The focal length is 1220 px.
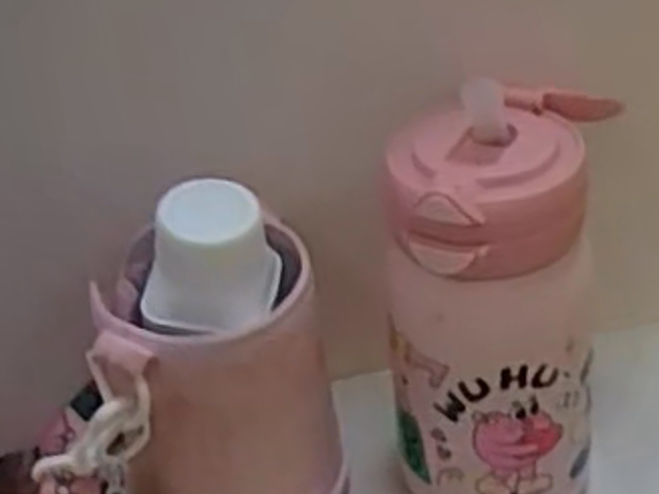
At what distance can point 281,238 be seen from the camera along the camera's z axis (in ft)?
1.64

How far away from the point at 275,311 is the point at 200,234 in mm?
42

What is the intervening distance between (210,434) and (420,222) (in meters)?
0.12

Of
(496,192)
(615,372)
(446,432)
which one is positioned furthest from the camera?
(615,372)

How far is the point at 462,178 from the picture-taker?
0.44 metres

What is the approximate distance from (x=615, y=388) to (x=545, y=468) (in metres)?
0.12

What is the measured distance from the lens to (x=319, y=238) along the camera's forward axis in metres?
0.62

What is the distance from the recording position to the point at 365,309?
1.912ft

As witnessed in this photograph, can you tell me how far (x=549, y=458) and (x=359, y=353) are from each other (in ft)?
0.43

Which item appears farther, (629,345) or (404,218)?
(629,345)

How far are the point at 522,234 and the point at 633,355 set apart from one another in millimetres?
209

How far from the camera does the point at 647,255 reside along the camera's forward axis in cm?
70.8

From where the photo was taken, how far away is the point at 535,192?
0.43 m

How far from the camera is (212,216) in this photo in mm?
442

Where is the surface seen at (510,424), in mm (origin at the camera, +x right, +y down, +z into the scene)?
(72, 70, 478)

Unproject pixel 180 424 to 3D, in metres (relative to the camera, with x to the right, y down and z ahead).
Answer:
(-0.057, 0.068, 0.474)

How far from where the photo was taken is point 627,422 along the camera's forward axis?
576 millimetres

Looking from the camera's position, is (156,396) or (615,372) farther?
(615,372)

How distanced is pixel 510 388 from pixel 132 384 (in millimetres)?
143

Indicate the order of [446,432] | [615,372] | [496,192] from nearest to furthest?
[496,192] < [446,432] < [615,372]

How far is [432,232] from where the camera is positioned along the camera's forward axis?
0.44m

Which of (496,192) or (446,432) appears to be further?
(446,432)

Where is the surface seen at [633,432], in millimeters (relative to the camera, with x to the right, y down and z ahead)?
(144, 88, 571)
